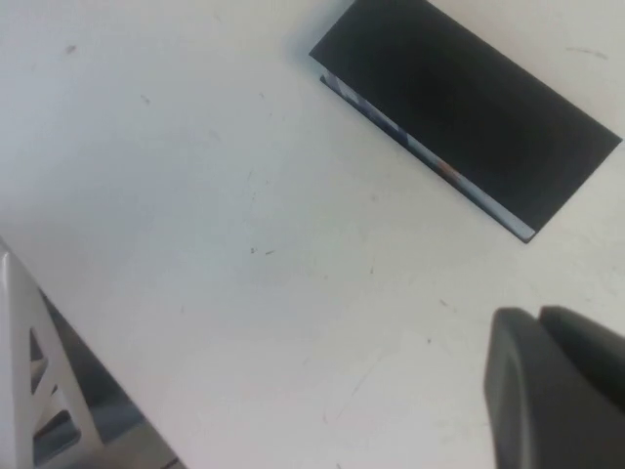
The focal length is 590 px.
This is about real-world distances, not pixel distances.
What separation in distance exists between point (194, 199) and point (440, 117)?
0.546 feet

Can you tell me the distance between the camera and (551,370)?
0.09 m

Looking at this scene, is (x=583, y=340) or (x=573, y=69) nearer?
(x=583, y=340)

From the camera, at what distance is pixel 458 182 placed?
35.0cm

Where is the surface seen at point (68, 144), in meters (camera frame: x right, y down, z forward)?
(-0.172, -0.073, 0.425)

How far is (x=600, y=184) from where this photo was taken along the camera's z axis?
1.148 feet

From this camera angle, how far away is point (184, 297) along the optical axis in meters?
0.38

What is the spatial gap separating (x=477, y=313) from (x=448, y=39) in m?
0.16

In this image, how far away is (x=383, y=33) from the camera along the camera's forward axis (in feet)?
1.20

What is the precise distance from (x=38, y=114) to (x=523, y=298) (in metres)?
0.36

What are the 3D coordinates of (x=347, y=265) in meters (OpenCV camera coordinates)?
(0.023, 0.011, 0.366)

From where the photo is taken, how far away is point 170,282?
38.7 cm

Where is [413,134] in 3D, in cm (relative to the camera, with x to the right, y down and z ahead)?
(6.0, -6.6, 34.9)

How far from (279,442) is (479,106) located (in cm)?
22.8

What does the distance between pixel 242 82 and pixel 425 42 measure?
12.4 centimetres

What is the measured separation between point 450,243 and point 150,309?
195 millimetres

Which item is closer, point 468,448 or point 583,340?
point 583,340

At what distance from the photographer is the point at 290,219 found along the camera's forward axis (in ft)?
1.24

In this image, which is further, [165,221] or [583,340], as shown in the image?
[165,221]

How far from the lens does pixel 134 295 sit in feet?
1.28

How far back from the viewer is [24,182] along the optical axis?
1.402 feet
